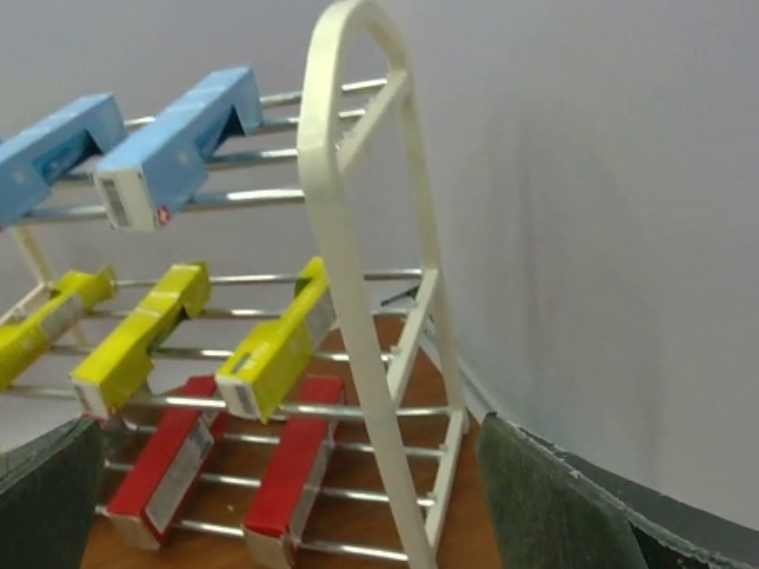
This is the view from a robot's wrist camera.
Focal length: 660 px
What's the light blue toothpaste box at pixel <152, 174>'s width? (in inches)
1.7 inches
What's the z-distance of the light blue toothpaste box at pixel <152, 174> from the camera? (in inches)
13.3 inches
